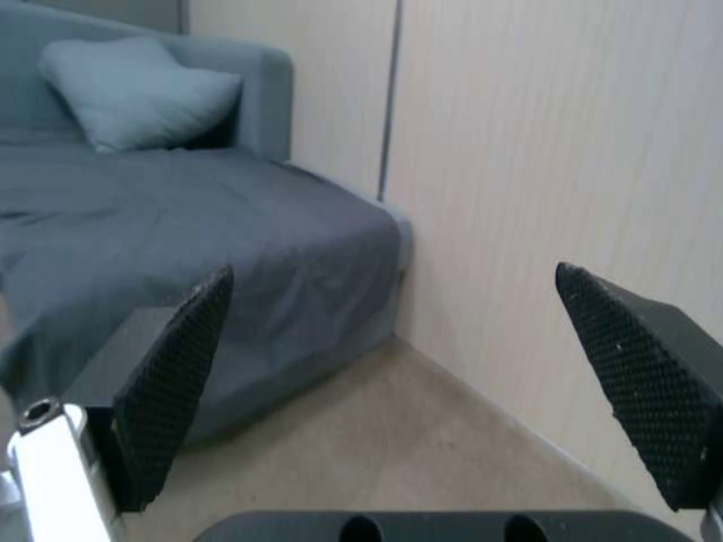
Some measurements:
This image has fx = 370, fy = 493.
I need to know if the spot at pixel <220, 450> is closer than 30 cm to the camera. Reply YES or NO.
NO.
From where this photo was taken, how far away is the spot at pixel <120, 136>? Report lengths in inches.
About 39.7 in.
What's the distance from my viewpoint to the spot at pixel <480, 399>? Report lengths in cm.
About 92.4 cm.
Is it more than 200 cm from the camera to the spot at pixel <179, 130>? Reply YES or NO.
NO.
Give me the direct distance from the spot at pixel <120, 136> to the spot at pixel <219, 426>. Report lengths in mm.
About 697 mm.
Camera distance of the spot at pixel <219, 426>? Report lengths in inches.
About 29.0 in.
